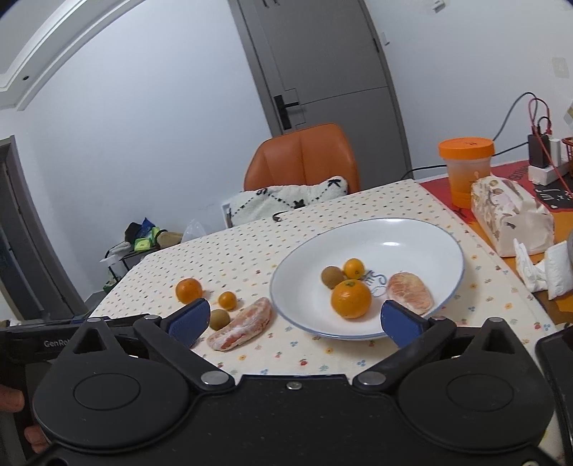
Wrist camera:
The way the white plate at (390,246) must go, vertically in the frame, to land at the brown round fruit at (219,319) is down.
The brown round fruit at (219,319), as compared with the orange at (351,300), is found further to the left in the image.
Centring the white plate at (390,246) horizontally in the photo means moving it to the left.
